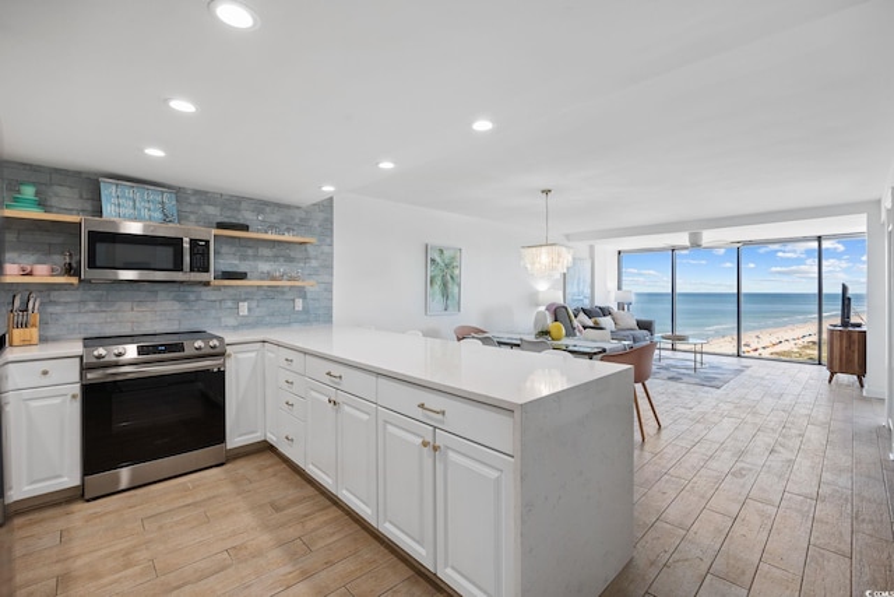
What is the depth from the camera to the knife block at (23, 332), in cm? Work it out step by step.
Opposite edges: (23, 312), (23, 346)
Actual size across the view ≈ 21.3 cm
Size in the image = 346 − 312 = 34 px
Focal length ≈ 410 px
Depth = focal length × actual size / size in the image = 410 × 21.3 / 34 = 256.9 cm
